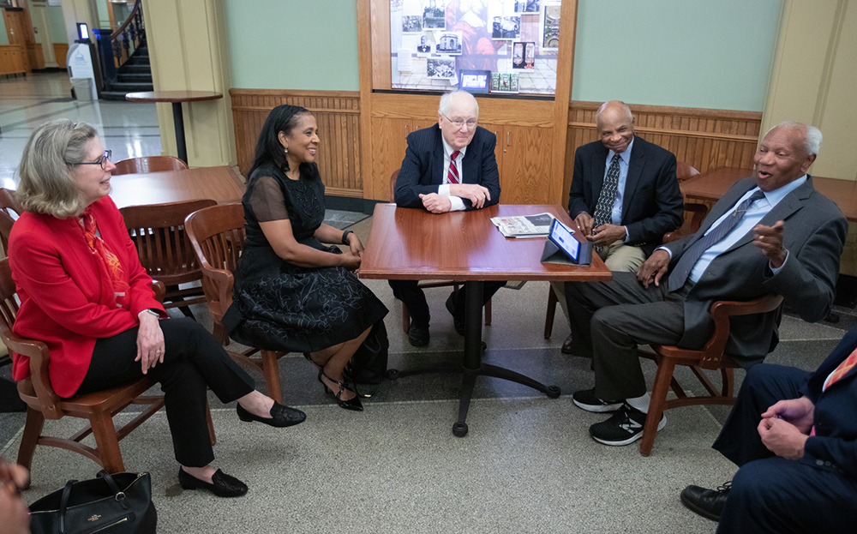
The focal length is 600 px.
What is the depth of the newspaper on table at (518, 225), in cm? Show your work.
Edge pixels: (492, 222), (554, 217)
True size ≈ 28.6 cm
Apparent size = √((554 - 492)² + (222 - 217)²) = 62 px
Depth = focal length × true size / apparent size = 600 × 28.6 / 62 = 276.8 cm
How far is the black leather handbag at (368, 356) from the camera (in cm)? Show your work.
Edge pixels: (385, 327), (351, 378)
True size ≈ 29.3 cm
Apparent size = √((385 - 351)² + (378 - 327)²) = 61 px
Depth = focal length × true size / apparent size = 600 × 29.3 / 61 = 288.2 cm
